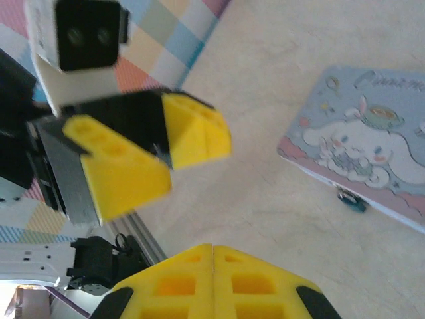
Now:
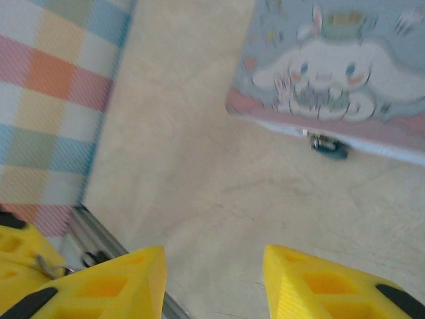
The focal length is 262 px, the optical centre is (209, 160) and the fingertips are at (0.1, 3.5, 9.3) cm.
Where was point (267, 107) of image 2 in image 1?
[310, 158]
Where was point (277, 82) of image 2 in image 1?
[322, 142]
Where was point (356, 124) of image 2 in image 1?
[374, 190]
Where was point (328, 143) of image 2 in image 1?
[351, 197]
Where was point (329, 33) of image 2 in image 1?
[368, 120]
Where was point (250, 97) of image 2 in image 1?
[298, 147]
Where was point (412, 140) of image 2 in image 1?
[412, 211]
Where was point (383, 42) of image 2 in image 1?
[404, 139]
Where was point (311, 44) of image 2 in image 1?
[353, 123]
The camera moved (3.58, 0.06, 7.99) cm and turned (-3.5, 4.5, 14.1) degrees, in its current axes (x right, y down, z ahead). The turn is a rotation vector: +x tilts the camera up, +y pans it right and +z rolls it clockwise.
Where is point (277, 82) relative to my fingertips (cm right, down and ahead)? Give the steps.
Match in image 1: (322, 142)
Lens distortion: small
Without the rotation = (322, 142) rotated by (3.5, -4.5, -14.1) degrees = (290, 103)
Parallax in y = 103 - 82 = 21 px
Pixels from centre = 103 - 160 = -57 px
Depth = (focal length · move down - pixels from centre · move ahead) / parallax = (262 · 0.06 - (-57) · 7.99) / 21 = (15.72 - (-455.43)) / 21 = 471.15 / 21 = 22.4 cm
Right of the camera = (x - centre x) · depth / focal length = (277 - 209) · 22.4 / 262 = 5.8 cm
Down from the camera = (y - centre y) · depth / focal length = (82 - 160) · 22.4 / 262 = -6.7 cm
From the fingertips = (right, down, depth) - fingertips = (5.8, -6.7, 22.4) - (0.1, 3.5, 9.3) = (5.7, -10.2, 13.1) cm
If I closed now, would that point be between the fingertips? no
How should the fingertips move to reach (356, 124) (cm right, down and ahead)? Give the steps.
Match in image 1: (374, 190)
Lens distortion: small, but there's too little parallax to triangulate reliably
Depth by eye ≈ 16.8 cm
Right of the camera ≈ 9.6 cm
Down from the camera ≈ -2.3 cm
From the fingertips = (right, down, depth) - fingertips = (9.6, -2.3, 16.8) - (0.1, 3.5, 9.3) = (9.5, -5.8, 7.5) cm
If I closed now, would that point be between the fingertips? no
